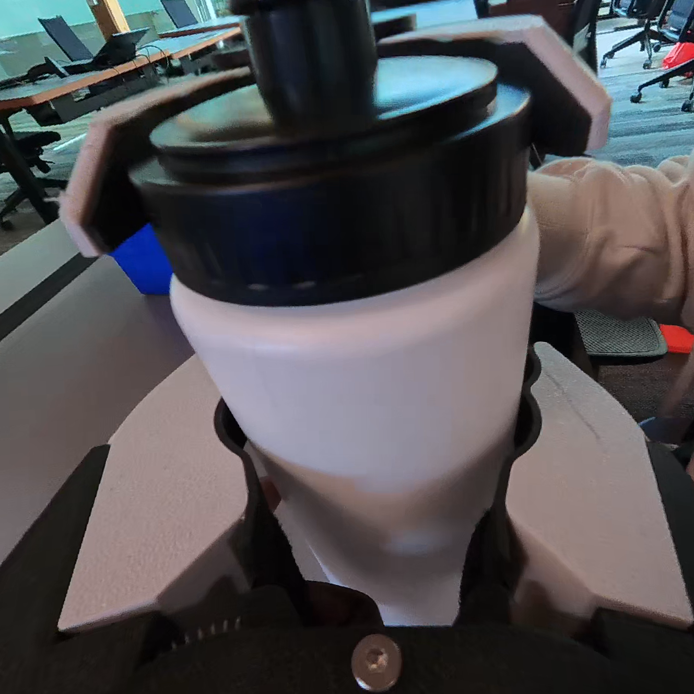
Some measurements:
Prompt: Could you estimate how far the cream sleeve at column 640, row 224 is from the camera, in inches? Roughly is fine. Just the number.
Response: 11

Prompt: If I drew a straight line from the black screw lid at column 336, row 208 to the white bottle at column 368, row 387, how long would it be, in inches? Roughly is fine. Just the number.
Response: 1

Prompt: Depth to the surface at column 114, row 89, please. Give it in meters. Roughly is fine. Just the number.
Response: 2.41

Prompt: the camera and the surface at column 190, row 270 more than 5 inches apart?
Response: No.

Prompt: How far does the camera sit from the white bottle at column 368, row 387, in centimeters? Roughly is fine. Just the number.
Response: 7

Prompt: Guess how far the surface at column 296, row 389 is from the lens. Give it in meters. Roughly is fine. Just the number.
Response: 0.07

